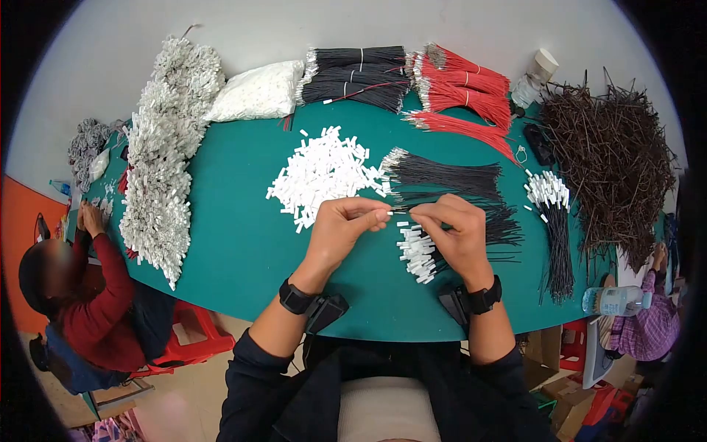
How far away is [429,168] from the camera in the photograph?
0.377m

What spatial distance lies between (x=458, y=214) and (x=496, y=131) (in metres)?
0.321

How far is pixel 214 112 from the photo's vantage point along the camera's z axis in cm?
41.2

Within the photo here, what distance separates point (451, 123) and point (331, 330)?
45.2 cm

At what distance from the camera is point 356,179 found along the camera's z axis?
1.264ft

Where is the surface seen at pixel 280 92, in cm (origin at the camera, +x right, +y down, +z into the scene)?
(-14.3, -27.8, 40.1)

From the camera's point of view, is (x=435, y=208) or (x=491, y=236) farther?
(x=491, y=236)

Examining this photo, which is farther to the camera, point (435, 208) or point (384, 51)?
point (384, 51)

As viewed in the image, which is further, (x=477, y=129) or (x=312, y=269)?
(x=477, y=129)

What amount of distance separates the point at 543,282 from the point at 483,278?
227 millimetres

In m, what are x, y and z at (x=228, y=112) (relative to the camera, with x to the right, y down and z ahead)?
(-0.276, -0.259, 0.421)

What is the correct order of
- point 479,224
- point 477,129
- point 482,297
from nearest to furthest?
point 479,224
point 482,297
point 477,129

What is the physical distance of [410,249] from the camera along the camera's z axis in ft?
1.130

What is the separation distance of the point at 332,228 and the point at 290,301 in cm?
11.2

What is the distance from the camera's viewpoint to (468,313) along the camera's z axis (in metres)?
0.295

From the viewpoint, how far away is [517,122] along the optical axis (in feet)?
1.305

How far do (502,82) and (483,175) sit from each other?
26.9cm

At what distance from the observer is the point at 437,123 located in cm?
39.8

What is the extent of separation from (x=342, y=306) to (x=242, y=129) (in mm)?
429

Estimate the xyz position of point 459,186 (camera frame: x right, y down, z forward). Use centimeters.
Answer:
(19.9, -7.0, 37.0)

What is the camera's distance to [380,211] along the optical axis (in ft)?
0.983

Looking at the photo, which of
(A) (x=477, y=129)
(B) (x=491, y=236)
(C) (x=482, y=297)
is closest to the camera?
(C) (x=482, y=297)

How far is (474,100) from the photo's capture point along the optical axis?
36.9cm
